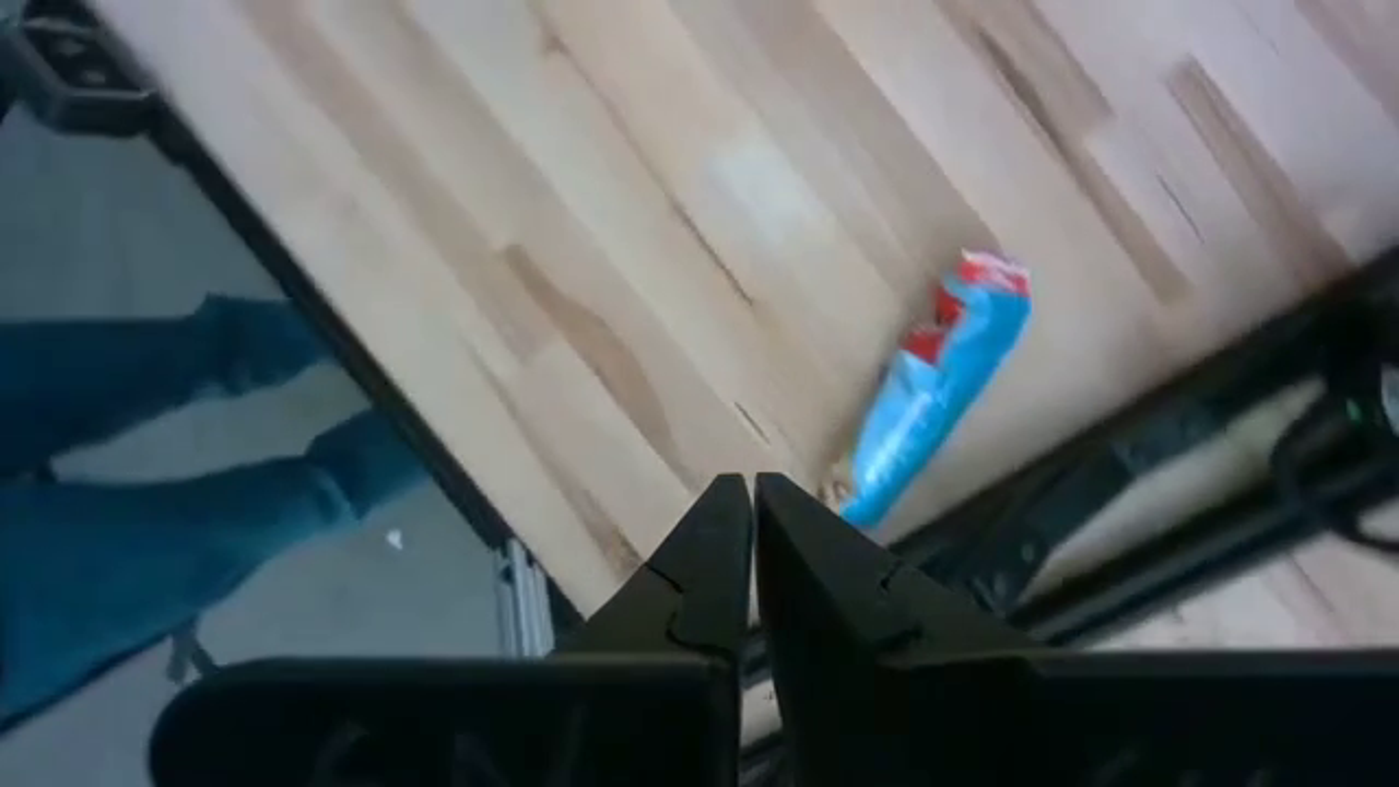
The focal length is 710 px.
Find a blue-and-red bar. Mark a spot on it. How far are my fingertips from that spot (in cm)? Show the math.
Where the fingertips would meet: at (762, 508), depth: about 10.9 cm
Blue-and-red bar: at (938, 390), depth: about 28.0 cm
Ahead = object depth - fingertip depth = 28.0 - 10.9 = 17.1 cm
Right of the fingertips: about 8.6 cm
Down from the fingertips: about -1.7 cm
Distance = sqrt(ahead^2 + right^2 + down^2) = sqrt(17.1^2 + 8.6^2 + (-1.7)^2) = 19.2 cm
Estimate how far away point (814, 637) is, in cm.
7.5
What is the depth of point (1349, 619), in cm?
27.3
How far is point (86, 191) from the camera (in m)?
1.416
